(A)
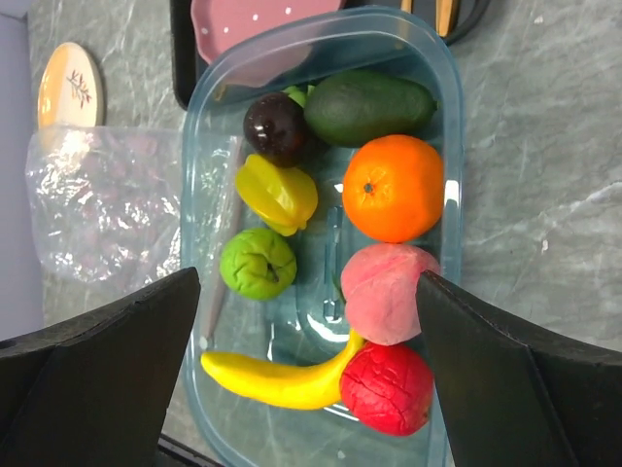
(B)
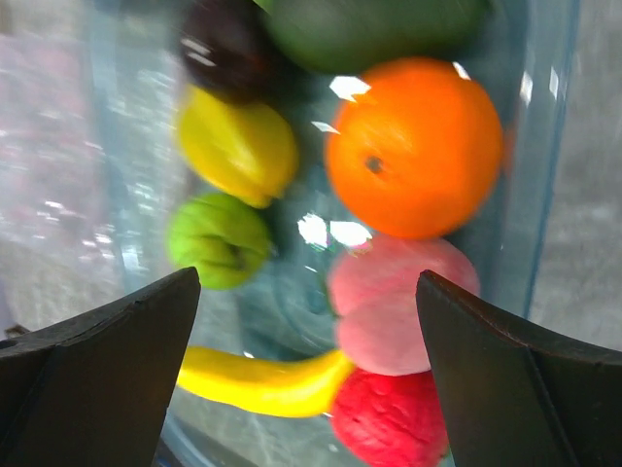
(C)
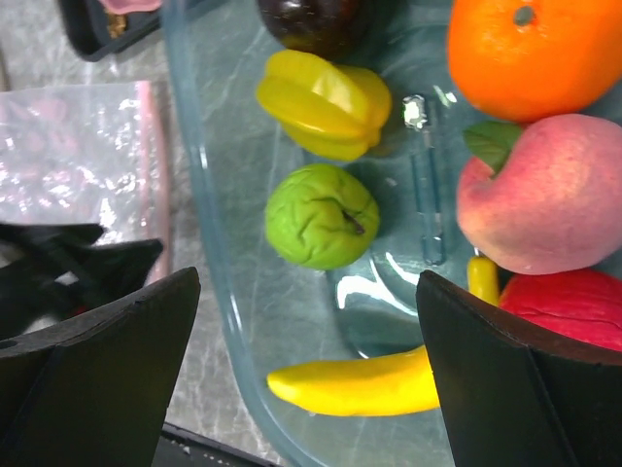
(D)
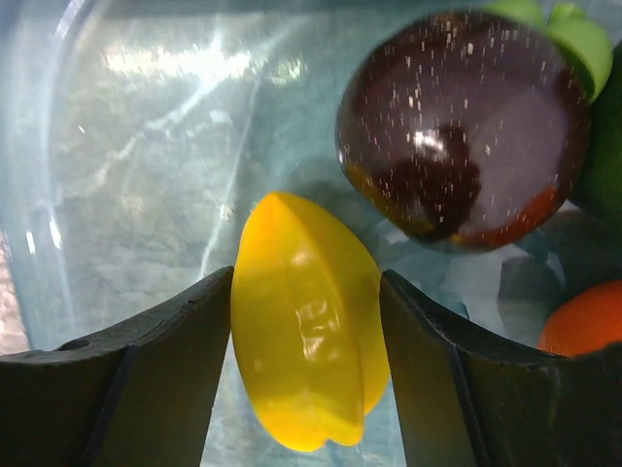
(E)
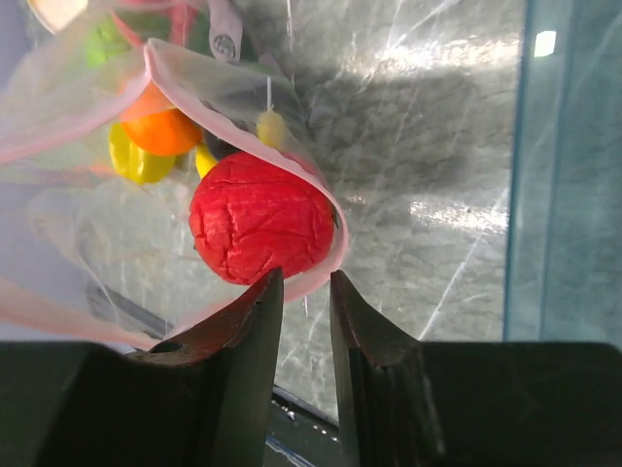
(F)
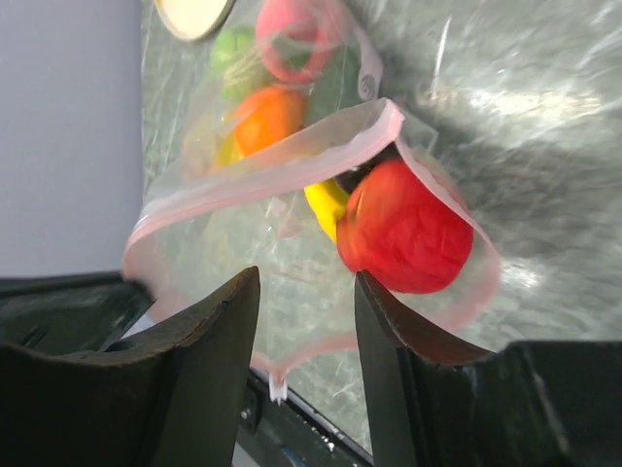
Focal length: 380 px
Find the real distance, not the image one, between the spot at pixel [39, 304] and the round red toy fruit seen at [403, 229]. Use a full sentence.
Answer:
A straight line from the spot at pixel [39, 304] to the round red toy fruit seen at [403, 229] would be 14.9 centimeters long.
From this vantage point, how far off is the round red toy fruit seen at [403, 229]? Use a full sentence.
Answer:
Judging by eye, the round red toy fruit seen at [403, 229] is 18.0 centimeters from the camera.
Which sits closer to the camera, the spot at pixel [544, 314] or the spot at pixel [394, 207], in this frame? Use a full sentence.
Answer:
The nearer to the camera, of the spot at pixel [544, 314] and the spot at pixel [394, 207], is the spot at pixel [394, 207].
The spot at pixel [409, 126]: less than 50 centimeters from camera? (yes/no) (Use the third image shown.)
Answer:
yes
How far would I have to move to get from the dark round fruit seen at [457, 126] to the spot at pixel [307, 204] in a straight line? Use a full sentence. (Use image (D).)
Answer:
Measured in 3D, the distance from the dark round fruit seen at [457, 126] to the spot at pixel [307, 204] is 6.3 centimeters.
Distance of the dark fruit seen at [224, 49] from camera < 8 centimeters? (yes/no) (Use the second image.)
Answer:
no
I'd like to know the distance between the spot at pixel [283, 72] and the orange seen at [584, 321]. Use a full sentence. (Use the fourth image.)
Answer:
From the spot at pixel [283, 72] to the orange seen at [584, 321] it is 13.5 centimeters.
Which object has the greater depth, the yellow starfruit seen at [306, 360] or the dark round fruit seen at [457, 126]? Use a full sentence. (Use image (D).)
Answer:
Looking at the yellow starfruit seen at [306, 360] and the dark round fruit seen at [457, 126], the one further back is the yellow starfruit.
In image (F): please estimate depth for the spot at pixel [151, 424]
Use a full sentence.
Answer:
The range from the camera to the spot at pixel [151, 424] is 6.1 centimeters.
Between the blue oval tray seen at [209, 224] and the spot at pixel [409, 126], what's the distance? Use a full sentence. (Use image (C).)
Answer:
distance from the blue oval tray seen at [209, 224] to the spot at pixel [409, 126] is roughly 20.5 centimeters
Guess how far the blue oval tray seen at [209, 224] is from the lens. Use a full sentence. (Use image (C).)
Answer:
The camera sees the blue oval tray seen at [209, 224] at a depth of 35.4 centimeters.
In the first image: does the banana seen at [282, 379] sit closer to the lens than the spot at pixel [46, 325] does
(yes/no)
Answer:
yes
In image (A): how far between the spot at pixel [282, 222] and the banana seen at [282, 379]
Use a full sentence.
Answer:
A string stretched from the spot at pixel [282, 222] to the banana seen at [282, 379] would measure 14.0 centimeters.
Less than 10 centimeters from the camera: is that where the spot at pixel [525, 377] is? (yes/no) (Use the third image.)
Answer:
yes
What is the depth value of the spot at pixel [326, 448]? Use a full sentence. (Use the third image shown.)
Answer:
In camera coordinates, the spot at pixel [326, 448] has a depth of 34.2 centimeters.
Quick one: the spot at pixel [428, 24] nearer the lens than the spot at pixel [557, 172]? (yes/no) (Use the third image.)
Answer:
no
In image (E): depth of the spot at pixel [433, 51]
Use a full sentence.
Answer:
Relative to the camera, the spot at pixel [433, 51] sits at a depth of 21.6 centimeters.
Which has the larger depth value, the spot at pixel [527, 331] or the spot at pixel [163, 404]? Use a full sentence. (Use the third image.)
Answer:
Of the two, the spot at pixel [527, 331] and the spot at pixel [163, 404], the farther is the spot at pixel [163, 404].
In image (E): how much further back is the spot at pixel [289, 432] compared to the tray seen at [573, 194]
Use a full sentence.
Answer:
From the viewpoint, the spot at pixel [289, 432] is farther than the tray seen at [573, 194] by approximately 23.2 centimeters.
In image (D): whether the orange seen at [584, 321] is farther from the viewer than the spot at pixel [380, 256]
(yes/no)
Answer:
no
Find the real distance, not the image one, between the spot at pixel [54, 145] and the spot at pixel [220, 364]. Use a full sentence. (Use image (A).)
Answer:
Measured in 3D, the distance from the spot at pixel [54, 145] to the spot at pixel [220, 364] is 50.7 centimeters.
